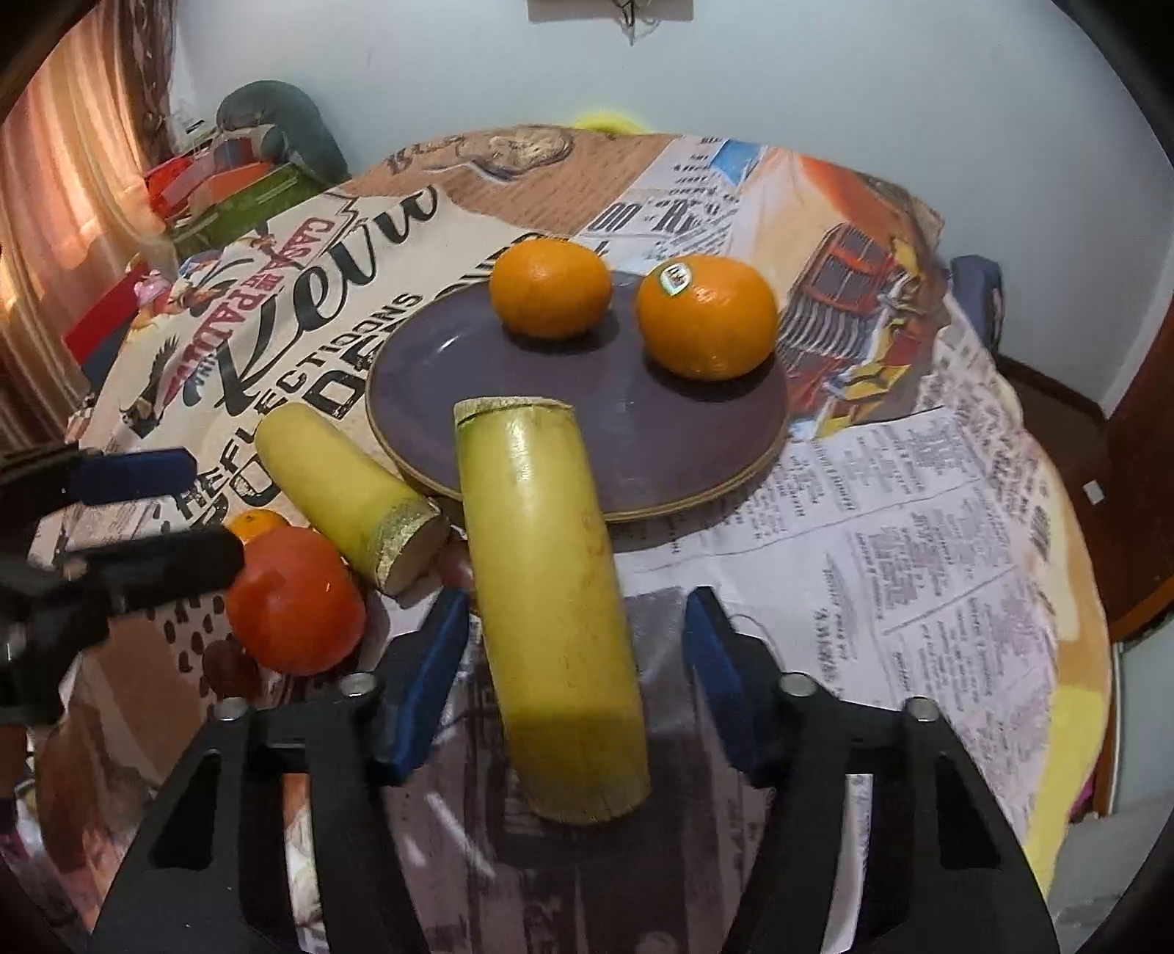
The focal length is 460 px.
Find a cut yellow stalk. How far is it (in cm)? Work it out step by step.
Location: (540, 548)
Edges: (482, 620), (620, 594)
Size in pixels = sqrt((620 - 482)^2 + (620 - 594)^2) = 140 px
Actual size: about 3.4 cm
Distance from the camera = focal length * actual size / size in pixels = 460 * 3.4 / 140 = 11.2 cm
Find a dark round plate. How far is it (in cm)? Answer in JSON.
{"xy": [670, 442], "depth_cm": 17.9}
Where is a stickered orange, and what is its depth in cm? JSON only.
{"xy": [706, 312], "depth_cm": 17.1}
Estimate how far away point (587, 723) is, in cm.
9.3
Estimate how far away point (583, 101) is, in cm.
87.1
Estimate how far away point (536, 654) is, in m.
0.10
